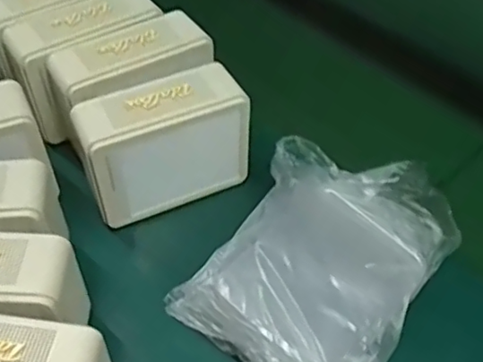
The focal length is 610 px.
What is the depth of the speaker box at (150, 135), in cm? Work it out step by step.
Endpoints: (84, 171), (250, 110)
Actual size ≈ 15.2 cm
Size in the image = √((250 − 84)² + (171 − 110)²) = 177 px
Distance = focal length × actual size ÷ size in the image = 610 × 15.2 ÷ 177 = 52.4 cm
